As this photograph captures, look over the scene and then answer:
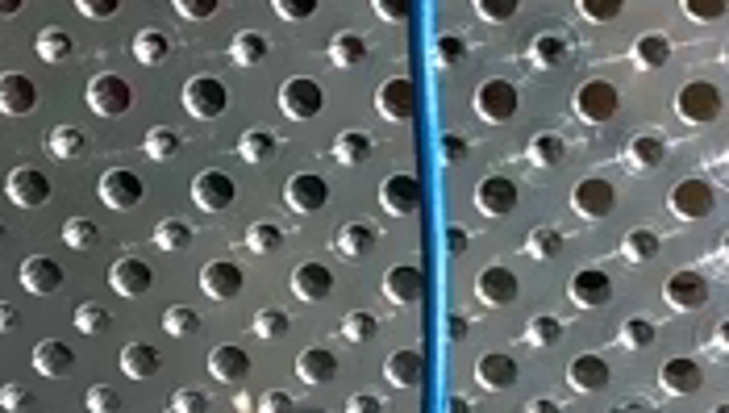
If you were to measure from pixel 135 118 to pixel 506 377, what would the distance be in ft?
0.317

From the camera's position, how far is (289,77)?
0.259 m

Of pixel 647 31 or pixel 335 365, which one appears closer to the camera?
pixel 647 31

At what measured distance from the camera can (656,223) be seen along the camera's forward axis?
25.6cm

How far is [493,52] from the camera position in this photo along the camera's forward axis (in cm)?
25.1

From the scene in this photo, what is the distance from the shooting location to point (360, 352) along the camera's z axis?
275mm

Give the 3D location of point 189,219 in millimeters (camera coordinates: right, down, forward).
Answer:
(-37, 3, 272)

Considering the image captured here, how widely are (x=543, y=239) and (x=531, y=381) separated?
3.2 cm

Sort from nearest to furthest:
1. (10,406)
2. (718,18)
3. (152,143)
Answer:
(718,18)
(152,143)
(10,406)

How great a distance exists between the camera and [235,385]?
0.926ft

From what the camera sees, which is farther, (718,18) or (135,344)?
(135,344)

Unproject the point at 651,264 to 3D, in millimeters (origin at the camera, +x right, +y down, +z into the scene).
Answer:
(60, 12, 259)

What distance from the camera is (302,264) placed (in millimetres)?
271

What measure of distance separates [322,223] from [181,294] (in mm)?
36

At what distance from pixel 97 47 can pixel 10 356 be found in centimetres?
7.5

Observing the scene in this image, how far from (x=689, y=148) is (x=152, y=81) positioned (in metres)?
0.110

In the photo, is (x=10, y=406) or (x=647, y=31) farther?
(x=10, y=406)

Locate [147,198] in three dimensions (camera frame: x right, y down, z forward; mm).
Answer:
(-46, -2, 272)

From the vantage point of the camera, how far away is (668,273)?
25.9 centimetres

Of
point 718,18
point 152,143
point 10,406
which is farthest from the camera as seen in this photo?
point 10,406

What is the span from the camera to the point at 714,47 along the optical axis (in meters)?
0.244

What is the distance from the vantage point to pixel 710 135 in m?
0.250

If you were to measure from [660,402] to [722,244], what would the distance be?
39mm
